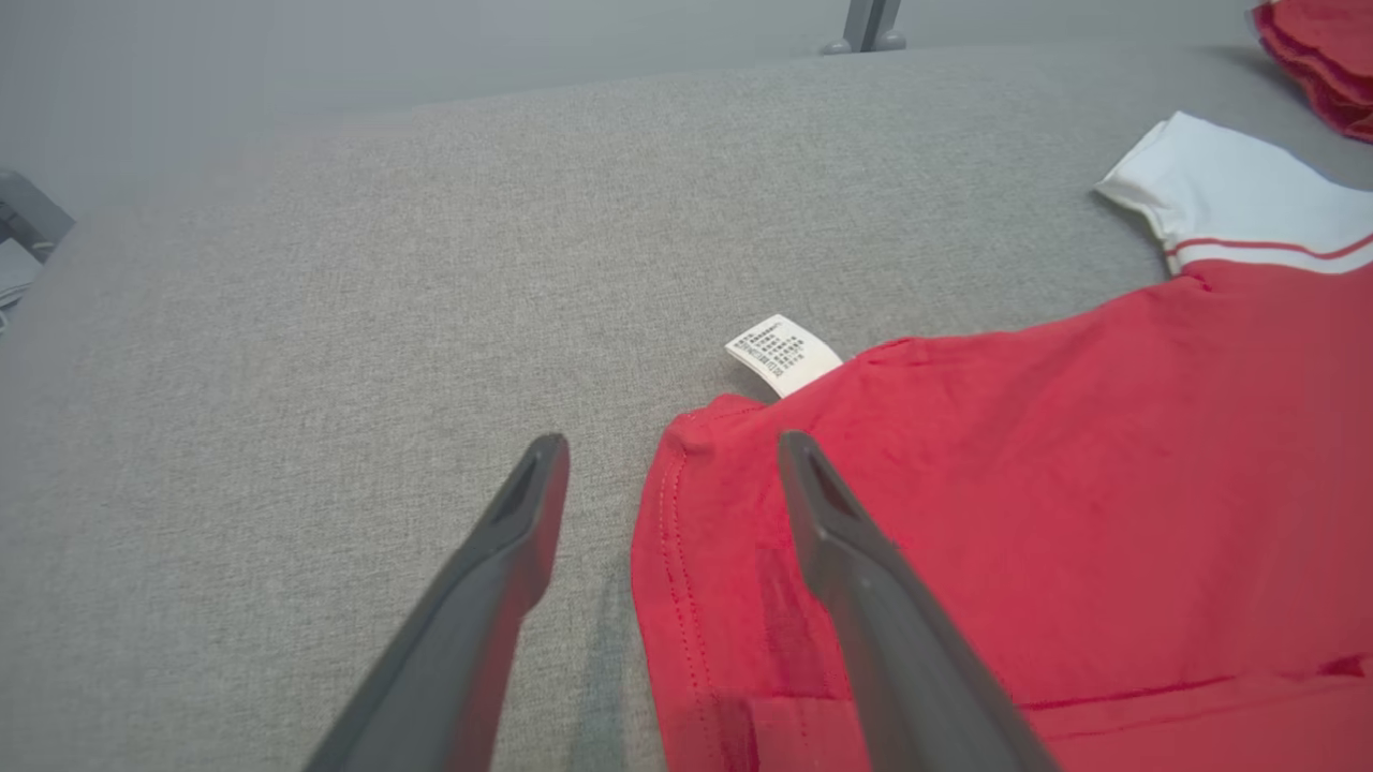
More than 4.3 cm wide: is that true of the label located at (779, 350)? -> no
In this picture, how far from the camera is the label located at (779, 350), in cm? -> 18.3 cm from the camera.
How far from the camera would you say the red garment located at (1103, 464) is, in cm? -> It's roughly 17.6 cm from the lens.
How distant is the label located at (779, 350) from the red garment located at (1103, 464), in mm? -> Roughly 116 mm in a straight line.
